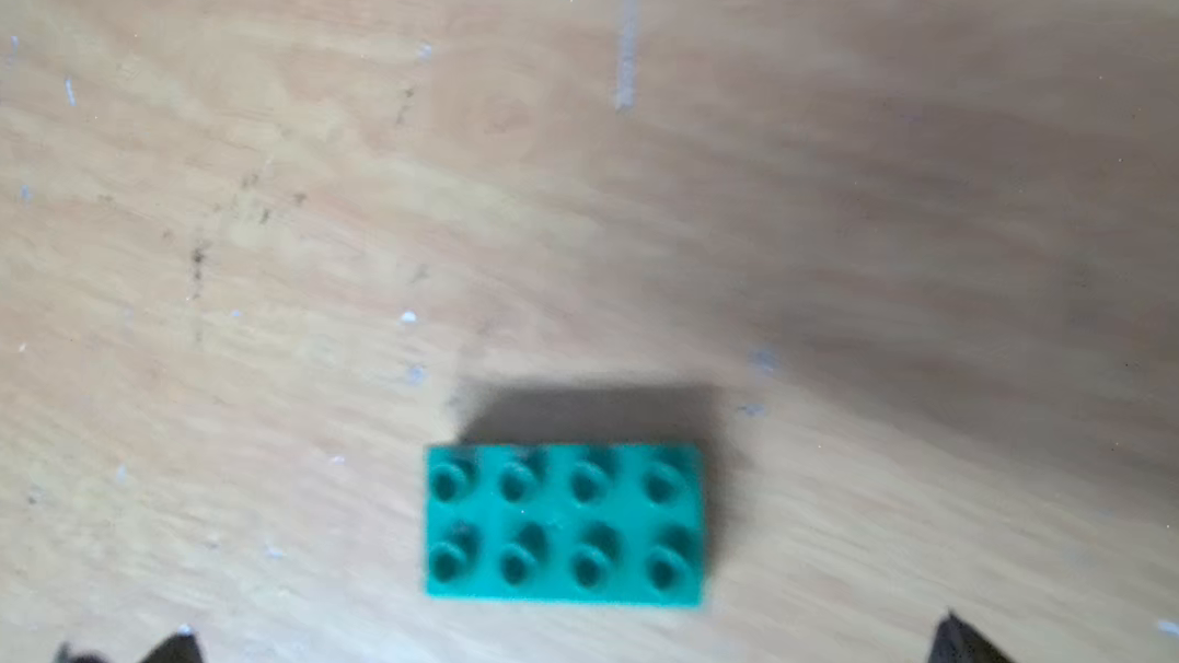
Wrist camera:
From the camera, how far is the teal brick? Answer: 16.0 centimeters or so.
Estimate the actual length of the teal brick. Answer: Probably 6.3 centimeters.
